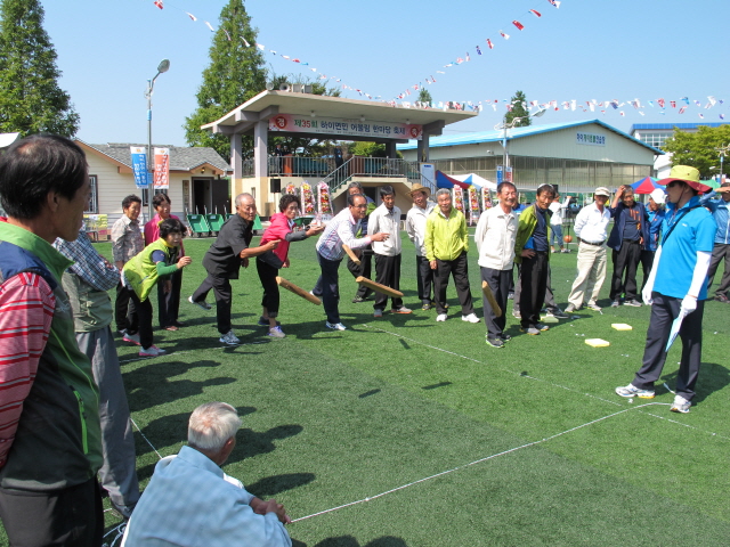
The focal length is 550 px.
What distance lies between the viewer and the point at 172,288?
7.82m

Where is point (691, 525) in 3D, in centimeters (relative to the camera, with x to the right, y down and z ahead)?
(187, 145, 316)

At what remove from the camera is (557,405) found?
16.4 feet

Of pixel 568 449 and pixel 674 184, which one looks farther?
pixel 674 184

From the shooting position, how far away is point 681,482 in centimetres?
364

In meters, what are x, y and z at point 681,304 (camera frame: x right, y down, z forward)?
(2.78, 0.28, 4.85)

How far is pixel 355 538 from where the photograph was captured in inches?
120

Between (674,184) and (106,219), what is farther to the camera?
(106,219)

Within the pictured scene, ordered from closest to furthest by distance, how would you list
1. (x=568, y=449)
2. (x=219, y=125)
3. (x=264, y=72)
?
(x=568, y=449) → (x=219, y=125) → (x=264, y=72)

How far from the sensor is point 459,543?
3.00m

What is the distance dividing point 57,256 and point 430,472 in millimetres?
2829

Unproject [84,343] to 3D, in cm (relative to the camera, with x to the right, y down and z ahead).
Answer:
(-167, 42, 329)

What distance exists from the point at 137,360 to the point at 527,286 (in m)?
5.16

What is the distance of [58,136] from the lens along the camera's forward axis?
73.3 inches

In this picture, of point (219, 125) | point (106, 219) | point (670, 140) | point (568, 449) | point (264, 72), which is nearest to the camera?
point (568, 449)

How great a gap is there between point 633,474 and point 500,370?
2.31 metres

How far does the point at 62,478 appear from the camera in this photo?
1715mm

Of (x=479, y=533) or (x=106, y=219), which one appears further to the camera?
(x=106, y=219)

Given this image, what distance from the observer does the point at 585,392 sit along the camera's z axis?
533cm

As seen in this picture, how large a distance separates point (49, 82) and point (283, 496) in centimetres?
3060

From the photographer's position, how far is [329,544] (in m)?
2.99

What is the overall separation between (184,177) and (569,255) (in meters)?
22.8

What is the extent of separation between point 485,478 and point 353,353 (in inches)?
125
